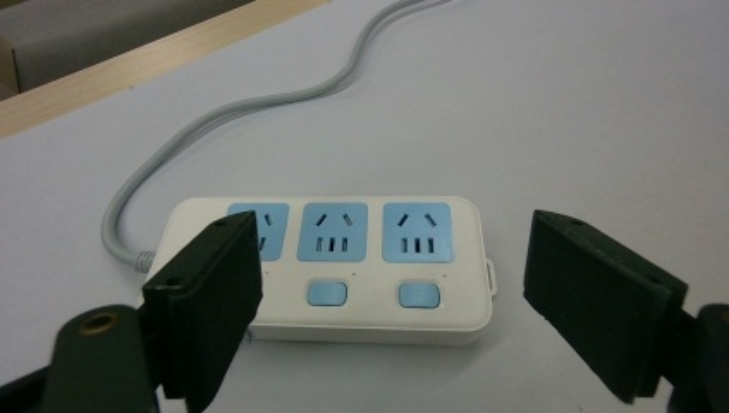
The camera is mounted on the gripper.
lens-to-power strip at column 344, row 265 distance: 0.178 m.
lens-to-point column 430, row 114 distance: 0.274 m.
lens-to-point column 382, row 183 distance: 0.242 m.
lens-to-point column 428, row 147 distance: 0.256 m.
